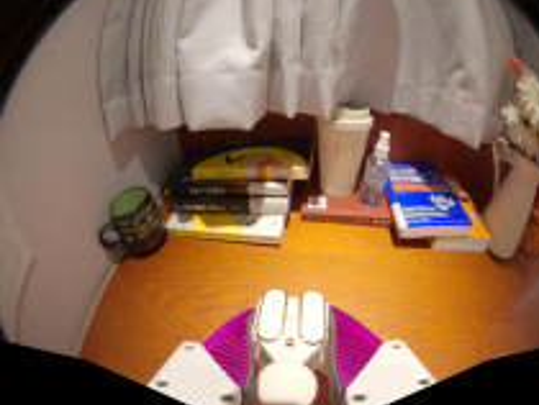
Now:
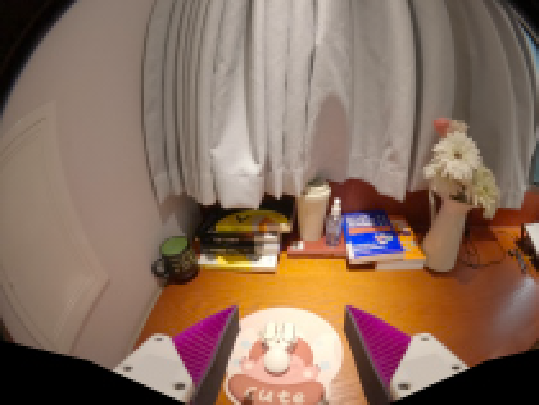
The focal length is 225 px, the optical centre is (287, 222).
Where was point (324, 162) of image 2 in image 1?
[365, 76]
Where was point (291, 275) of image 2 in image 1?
[306, 249]
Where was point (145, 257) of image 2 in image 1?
[91, 221]
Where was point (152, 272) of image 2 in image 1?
[100, 243]
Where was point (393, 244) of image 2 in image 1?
[457, 212]
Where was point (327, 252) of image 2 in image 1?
[363, 216]
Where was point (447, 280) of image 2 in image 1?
[509, 271]
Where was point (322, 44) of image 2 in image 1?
out of view
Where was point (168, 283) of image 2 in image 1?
[124, 257]
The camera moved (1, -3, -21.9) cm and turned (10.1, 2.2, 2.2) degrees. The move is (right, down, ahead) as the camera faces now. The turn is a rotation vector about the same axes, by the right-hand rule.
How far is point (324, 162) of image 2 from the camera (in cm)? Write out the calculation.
Same point in image 1: (365, 76)
Lens distortion: too large to triangulate
Depth ≈ 53.6 cm
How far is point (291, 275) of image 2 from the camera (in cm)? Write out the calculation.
Same point in image 1: (306, 249)
Lens distortion: small
Corrected for the turn = (306, 249) rotated by (-10.1, -2.2, -2.2) degrees = (300, 290)
Disparity in y = 290 - 275 = 15 px
Pixels from centre = 290 - 222 = 68 px
Depth = (focal length · move down - pixels from centre · move ahead) / disparity = (225 · (-3) - 68 · (-21.9)) / 15 = (-675 - (-1489.2)) / 15 = 814.2 / 15 = 54.3 cm
